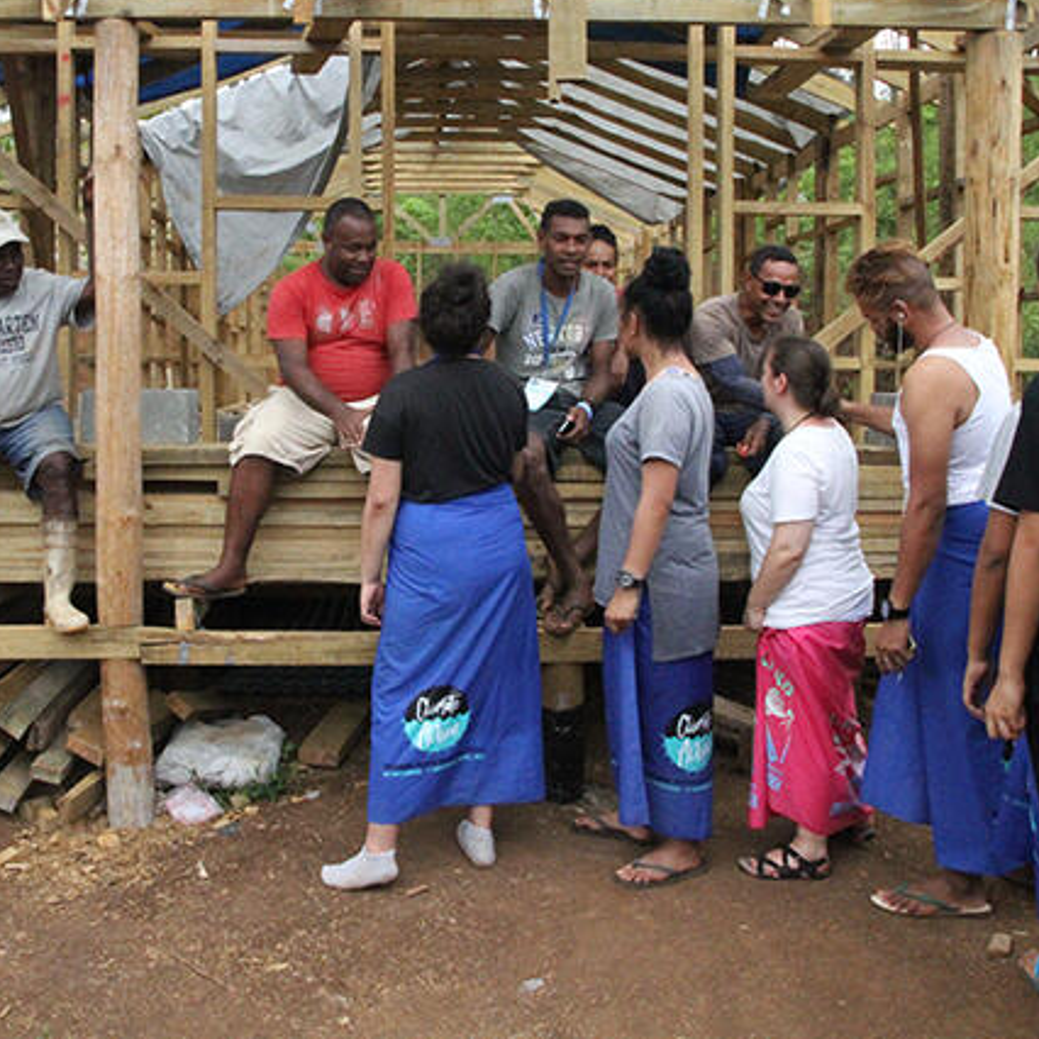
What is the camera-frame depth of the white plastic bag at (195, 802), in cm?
503.9
